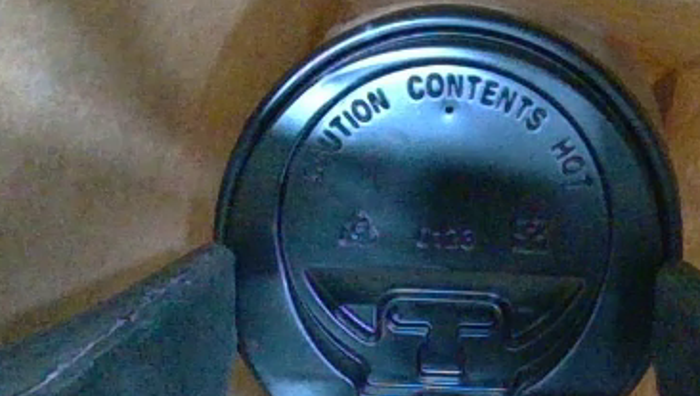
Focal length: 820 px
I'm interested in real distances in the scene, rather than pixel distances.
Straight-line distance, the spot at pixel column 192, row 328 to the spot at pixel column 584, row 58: seventy-three millimetres.
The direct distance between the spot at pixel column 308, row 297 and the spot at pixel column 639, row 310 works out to fifty-seven millimetres.
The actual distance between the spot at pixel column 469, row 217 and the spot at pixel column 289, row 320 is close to thirty-six millimetres.
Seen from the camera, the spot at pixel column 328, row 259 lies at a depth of one hundred forty-four millimetres.
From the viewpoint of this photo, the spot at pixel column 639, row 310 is one hundred thirty-five millimetres away.
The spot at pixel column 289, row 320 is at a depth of one hundred forty-six millimetres.
